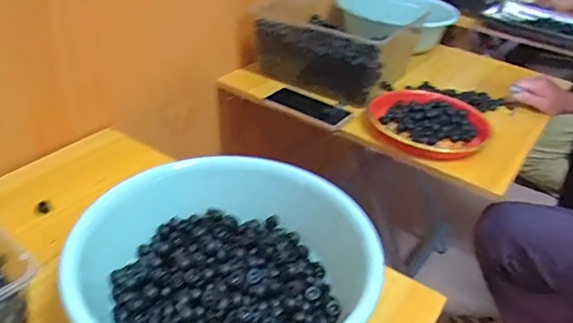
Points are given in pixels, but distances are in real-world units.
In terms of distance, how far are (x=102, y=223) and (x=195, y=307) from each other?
13.1 cm

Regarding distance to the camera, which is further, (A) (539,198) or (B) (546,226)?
(A) (539,198)

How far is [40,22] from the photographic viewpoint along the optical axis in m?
0.687

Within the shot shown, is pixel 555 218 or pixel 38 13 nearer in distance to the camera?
pixel 38 13

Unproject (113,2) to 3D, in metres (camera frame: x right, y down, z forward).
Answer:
(-0.395, -0.364, 1.124)

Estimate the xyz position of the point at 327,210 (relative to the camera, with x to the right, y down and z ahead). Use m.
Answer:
(0.048, 0.057, 0.574)

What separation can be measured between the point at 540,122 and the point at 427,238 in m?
0.507

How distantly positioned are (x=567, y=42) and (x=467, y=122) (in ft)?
2.248

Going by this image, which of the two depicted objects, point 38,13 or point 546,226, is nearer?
point 38,13

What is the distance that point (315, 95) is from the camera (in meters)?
0.990

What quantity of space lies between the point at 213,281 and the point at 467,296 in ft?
3.617

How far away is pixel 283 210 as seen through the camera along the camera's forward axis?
0.612 m

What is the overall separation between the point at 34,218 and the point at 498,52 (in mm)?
1566

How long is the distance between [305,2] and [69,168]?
2.277 feet

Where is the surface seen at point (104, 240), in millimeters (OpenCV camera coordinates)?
(-193, 84, 522)

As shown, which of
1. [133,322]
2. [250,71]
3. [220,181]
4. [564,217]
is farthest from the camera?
[250,71]

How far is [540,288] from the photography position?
0.811 metres

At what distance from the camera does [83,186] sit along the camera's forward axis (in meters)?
0.697

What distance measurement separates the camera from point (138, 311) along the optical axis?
0.496m

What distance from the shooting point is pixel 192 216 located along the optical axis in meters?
0.613

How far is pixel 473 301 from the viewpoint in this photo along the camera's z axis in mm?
1411

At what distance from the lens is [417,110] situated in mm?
927

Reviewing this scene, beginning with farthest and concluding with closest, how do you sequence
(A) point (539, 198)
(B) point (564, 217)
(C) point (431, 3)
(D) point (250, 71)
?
(A) point (539, 198) → (C) point (431, 3) → (D) point (250, 71) → (B) point (564, 217)
